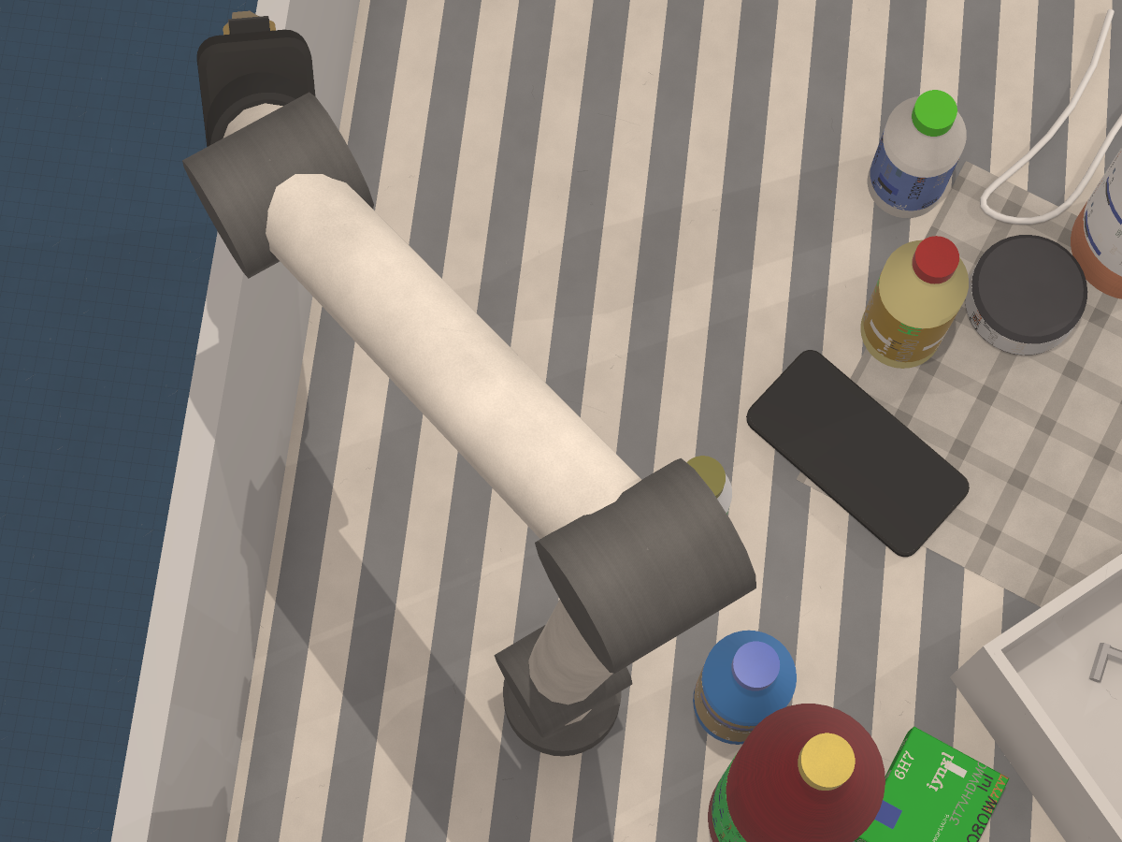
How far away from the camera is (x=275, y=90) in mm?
1065

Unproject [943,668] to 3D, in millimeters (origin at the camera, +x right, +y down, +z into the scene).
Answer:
(272, 176, 1507)

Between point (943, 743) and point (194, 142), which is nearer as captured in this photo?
point (943, 743)

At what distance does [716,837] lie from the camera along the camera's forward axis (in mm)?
1439

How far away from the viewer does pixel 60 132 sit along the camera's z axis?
91.59 inches

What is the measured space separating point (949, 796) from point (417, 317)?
0.696m

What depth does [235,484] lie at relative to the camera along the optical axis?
1.346m

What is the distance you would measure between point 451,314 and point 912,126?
0.673 metres

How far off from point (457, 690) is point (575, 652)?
45.9cm

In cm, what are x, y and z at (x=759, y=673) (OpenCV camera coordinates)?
(12.7, 16.1, 135.6)

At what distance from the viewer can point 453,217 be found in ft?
5.256

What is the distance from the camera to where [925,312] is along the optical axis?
146.3cm

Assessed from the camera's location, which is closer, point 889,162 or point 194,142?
point 889,162

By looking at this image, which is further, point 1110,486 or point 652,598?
point 1110,486

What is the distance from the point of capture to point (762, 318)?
1.581 metres

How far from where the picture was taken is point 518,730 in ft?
4.792

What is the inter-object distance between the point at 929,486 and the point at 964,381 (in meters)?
0.088

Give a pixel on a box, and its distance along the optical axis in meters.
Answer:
[934,794], 1.454 meters
